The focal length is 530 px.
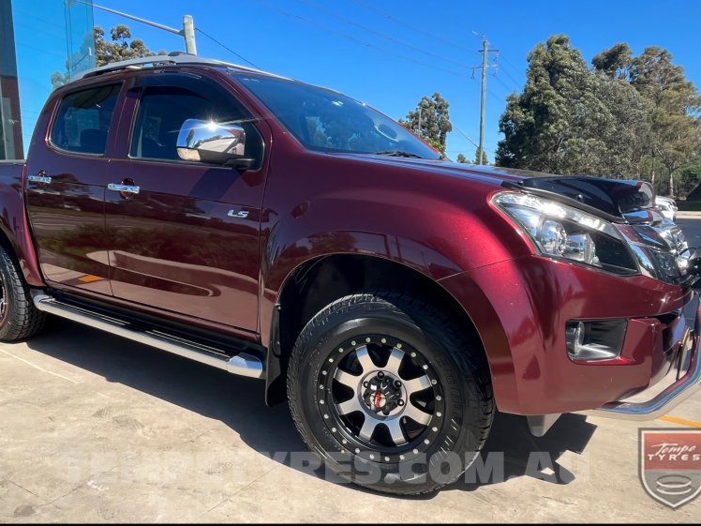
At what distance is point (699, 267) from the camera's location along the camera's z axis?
262 centimetres

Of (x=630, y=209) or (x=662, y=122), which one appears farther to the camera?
(x=662, y=122)

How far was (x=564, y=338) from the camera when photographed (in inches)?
78.9

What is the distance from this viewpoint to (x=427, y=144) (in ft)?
13.1

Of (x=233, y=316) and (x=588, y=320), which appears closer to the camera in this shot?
(x=588, y=320)

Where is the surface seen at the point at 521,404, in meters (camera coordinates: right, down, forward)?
(0.65, 0.54, 2.06)

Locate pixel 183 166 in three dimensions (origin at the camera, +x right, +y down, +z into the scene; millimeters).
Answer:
(-934, -538, 2926)

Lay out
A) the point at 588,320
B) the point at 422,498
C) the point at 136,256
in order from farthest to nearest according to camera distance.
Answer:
1. the point at 136,256
2. the point at 422,498
3. the point at 588,320

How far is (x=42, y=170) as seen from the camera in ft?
12.2

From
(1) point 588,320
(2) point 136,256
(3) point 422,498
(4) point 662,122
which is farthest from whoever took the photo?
(4) point 662,122

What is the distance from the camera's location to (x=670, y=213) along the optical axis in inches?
152

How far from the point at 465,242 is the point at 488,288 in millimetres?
196

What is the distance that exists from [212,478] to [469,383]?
51.3 inches

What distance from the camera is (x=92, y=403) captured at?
10.7 feet

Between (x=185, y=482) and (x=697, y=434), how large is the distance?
2751mm

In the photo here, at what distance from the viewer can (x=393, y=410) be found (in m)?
2.34

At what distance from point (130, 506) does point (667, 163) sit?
51.4 meters

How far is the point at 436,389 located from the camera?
221 cm

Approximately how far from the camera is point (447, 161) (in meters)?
2.89

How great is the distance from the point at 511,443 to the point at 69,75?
25.7ft

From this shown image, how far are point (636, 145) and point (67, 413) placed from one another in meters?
32.5

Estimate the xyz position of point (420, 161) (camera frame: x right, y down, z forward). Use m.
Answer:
(0.34, -0.49, 2.62)
